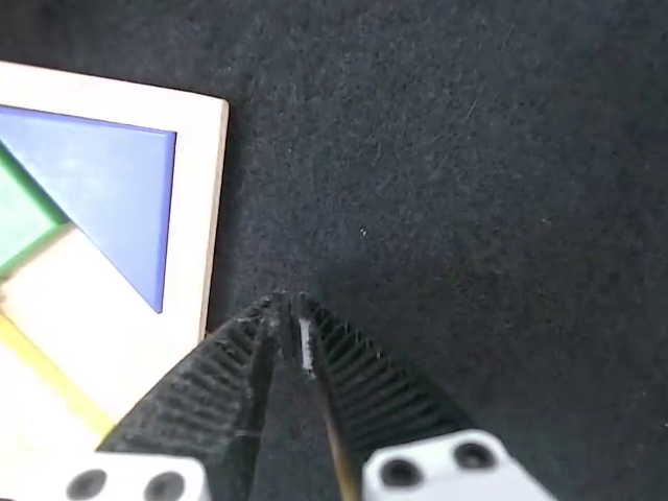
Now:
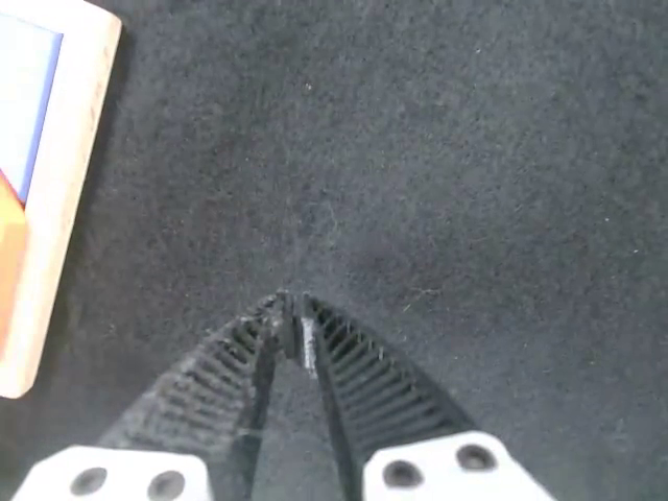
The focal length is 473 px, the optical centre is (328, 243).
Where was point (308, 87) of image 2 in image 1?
[362, 232]
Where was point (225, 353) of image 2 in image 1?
on the gripper
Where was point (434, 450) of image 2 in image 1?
on the gripper
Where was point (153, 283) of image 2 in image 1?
hidden
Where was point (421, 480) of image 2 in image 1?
on the gripper
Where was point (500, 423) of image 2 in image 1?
out of view
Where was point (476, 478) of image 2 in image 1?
on the gripper
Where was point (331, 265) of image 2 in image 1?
hidden
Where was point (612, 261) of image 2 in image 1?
[639, 432]
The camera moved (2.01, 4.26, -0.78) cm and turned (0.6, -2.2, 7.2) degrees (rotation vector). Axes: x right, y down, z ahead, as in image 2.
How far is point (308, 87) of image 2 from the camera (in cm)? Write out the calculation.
In image 1: (362, 232)
Lens distortion: small
Without the rotation = (362, 232) rotated by (-0.6, 2.2, -7.2) degrees = (379, 232)
Disparity in y = 232 - 87 = 145 px
Pixels from centre = 232 - 243 = -11 px
Depth = (focal length · move down - pixels from centre · move ahead) / disparity = (473 · 4.26 - (-11) · (-0.78)) / 145 = (2014.98 - 8.58) / 145 = 2006.4 / 145 = 13.8 cm
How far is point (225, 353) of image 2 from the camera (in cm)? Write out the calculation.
In image 1: it moves with the camera, so can't triangulate
Depth ≈ 10.2 cm
